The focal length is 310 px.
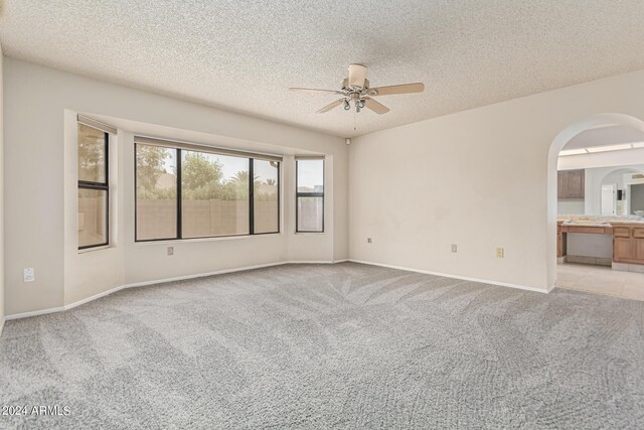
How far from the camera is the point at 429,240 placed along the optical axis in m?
5.12

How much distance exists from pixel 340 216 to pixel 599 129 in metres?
4.35

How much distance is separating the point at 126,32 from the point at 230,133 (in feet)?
7.00

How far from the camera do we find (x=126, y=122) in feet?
12.4

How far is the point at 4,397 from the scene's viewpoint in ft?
5.85

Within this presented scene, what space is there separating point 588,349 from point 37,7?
489 cm

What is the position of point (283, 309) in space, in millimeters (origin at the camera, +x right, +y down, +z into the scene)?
(-421, 1029, 3338)

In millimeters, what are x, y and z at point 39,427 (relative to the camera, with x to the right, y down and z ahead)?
(-1420, 1068, 1544)

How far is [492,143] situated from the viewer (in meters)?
4.37

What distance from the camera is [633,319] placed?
9.84 feet

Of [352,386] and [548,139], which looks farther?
[548,139]

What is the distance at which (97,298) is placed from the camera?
3705 millimetres

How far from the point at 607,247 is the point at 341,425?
670 centimetres

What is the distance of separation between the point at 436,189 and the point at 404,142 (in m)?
1.04

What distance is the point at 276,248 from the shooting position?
596 cm

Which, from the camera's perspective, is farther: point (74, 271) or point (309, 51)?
point (74, 271)

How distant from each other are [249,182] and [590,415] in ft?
16.9

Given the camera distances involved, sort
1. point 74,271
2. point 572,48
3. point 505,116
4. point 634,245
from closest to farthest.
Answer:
point 572,48 → point 74,271 → point 505,116 → point 634,245

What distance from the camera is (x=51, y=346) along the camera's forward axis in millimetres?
2432

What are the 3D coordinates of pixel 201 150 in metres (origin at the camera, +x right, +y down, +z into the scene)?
(-1.94, -1.04, 4.94)

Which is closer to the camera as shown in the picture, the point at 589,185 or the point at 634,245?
the point at 634,245

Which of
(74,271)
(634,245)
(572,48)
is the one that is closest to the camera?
(572,48)

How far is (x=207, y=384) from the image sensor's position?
6.26ft
